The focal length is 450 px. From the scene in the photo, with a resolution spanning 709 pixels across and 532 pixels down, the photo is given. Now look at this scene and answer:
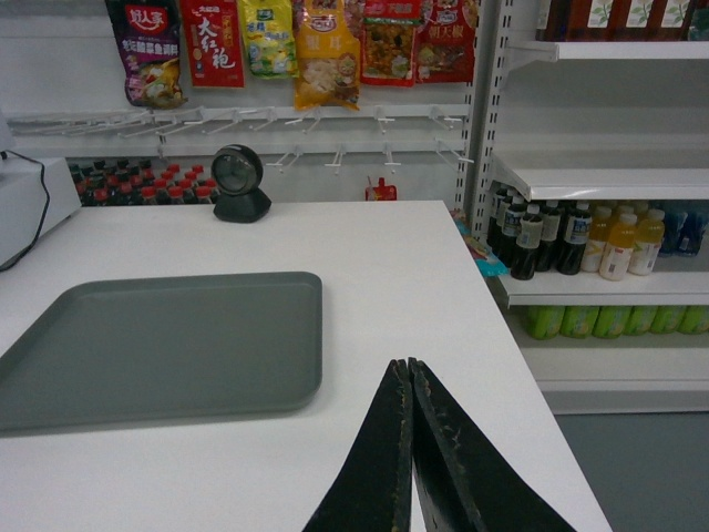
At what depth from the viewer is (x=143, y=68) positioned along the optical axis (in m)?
1.119

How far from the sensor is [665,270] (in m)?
1.251

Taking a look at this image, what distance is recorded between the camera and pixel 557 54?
2.886ft

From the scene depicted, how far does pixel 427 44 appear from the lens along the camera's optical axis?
1.120 meters

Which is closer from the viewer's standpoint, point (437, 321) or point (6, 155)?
point (437, 321)

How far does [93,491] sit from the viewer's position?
355 mm

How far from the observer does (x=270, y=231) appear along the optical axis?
78.4 cm

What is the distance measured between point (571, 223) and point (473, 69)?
0.480 m

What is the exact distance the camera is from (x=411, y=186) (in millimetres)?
1351

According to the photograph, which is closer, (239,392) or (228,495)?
(228,495)

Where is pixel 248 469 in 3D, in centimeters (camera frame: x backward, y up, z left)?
(-37.2, -16.4, 9.6)

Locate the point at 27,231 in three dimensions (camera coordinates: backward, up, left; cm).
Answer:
(-71.9, 7.2, 54.7)

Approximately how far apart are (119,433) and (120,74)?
3.599ft

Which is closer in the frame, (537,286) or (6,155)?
(6,155)

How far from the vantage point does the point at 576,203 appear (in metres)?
1.172

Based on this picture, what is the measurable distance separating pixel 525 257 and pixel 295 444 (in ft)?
3.132

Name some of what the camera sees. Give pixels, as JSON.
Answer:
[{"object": "white shelf", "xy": [604, 177]}, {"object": "tray", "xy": [155, 346]}]

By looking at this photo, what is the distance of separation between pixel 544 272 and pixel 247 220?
0.848m
